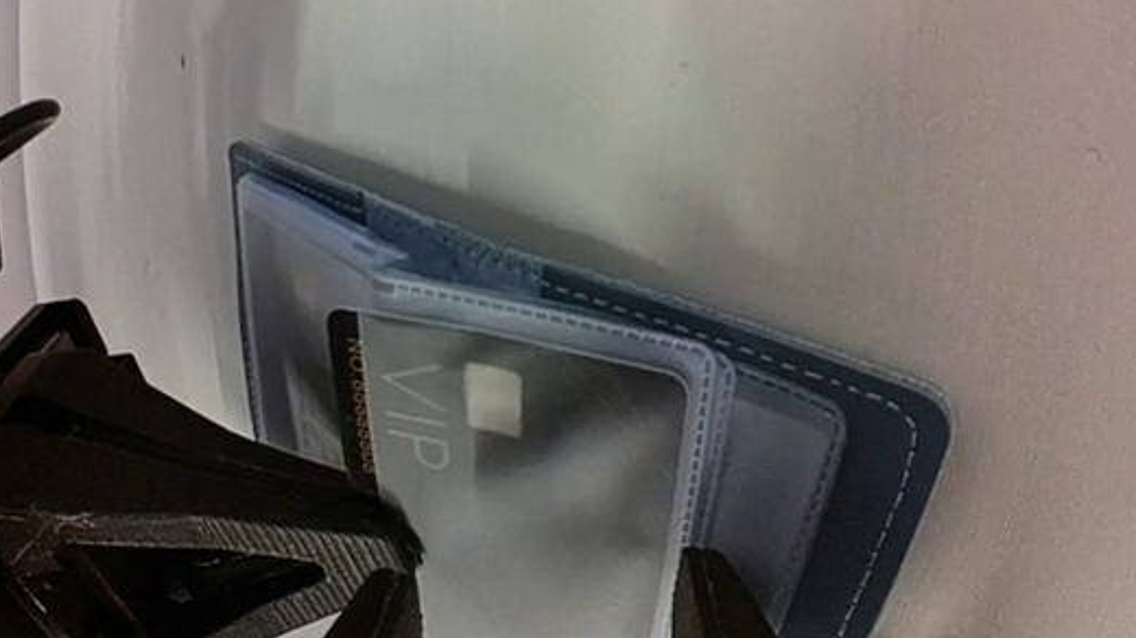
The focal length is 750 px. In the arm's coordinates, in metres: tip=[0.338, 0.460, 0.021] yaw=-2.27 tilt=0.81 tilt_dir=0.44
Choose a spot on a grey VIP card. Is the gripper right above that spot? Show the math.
Grey VIP card: pixel (549, 503)
Going straight down, the gripper lands at: (587, 564)
Error right in the picture ≈ -0.006 m
Error up in the picture ≈ 0.009 m
Picture right, in the arm's axes = (cos(yaw), sin(yaw)) = (cos(-2.27), sin(-2.27)) = (-0.644, -0.765)
Picture up, in the arm's axes = (-sin(yaw), cos(yaw)) = (0.765, -0.644)
Move = error right × picture right + error up × picture up = -0.006 × (-0.644, -0.765) + 0.009 × (0.765, -0.644) = (0.011, -0.001) m
New position = tip + move = (0.338, 0.460) + (0.011, -0.001) = (0.349, 0.459) m
Length of the move = √(0.011² + (-0.001)²) = 0.011 m
Lined up (within 0.02 m)? 0.011 < 0.02, so yes
